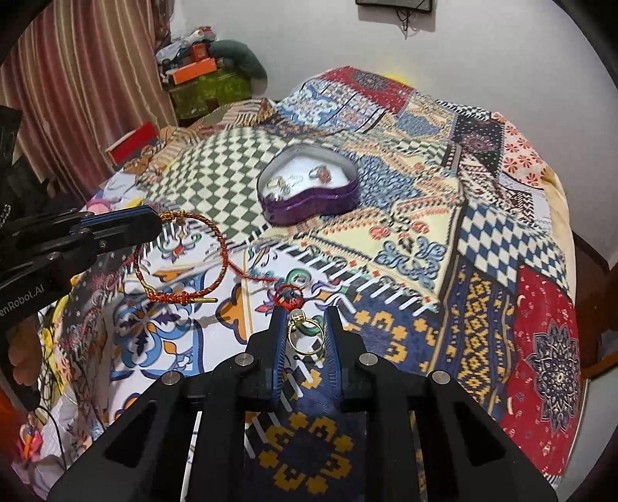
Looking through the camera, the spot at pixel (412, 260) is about 0.165 metres away.
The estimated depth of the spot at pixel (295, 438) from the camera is 0.086 metres.
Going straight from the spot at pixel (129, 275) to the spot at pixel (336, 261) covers 0.195 metres.
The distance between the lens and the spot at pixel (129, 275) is 0.190 metres.
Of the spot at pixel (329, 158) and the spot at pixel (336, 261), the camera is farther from the spot at pixel (329, 158).
